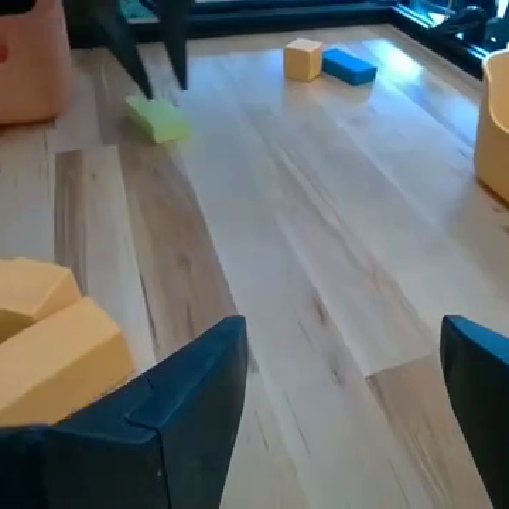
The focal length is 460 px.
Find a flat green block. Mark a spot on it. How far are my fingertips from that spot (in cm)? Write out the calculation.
Where the fingertips would meet: pixel (351, 334), depth ≈ 10.9 cm
Flat green block: pixel (159, 119), depth ≈ 36.7 cm
Forward = object depth - fingertip depth = 36.7 - 10.9 = 25.8 cm
Right of the fingertips ≈ -12.8 cm
Down from the fingertips ≈ -12.7 cm
Straight-line distance = sqrt(forward^2 + right^2 + down^2) = sqrt(25.8^2 + (-12.8)^2 + (-12.7)^2) = 31.5 cm
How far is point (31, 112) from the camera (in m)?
0.36
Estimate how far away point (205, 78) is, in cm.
45.3
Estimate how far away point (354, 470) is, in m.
0.18
